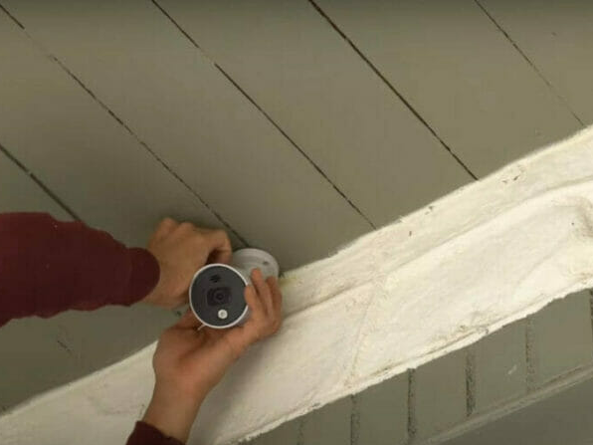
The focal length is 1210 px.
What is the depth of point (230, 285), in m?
1.823
